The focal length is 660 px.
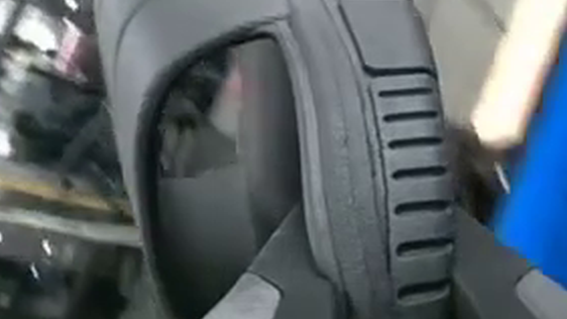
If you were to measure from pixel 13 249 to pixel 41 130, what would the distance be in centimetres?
57.8

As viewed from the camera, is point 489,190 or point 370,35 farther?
point 489,190

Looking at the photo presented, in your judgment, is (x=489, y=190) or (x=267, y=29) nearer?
(x=267, y=29)

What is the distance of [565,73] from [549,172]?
0.056 meters

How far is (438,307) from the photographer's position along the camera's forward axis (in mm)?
73

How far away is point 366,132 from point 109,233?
3352 millimetres

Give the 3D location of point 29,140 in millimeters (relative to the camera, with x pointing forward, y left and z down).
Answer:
(3185, 1211, -97)

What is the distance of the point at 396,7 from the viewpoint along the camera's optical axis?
89 mm

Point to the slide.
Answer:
[263, 45]

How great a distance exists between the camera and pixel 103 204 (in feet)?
10.791

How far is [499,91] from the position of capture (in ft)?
2.406

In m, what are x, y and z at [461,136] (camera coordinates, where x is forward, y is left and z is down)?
(0.756, -0.208, -0.028)

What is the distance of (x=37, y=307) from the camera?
10.731 feet

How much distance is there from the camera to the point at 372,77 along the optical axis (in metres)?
0.083

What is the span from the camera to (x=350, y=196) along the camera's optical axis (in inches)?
3.07

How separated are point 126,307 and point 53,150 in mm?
873

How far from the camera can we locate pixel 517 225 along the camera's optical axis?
13.32 inches
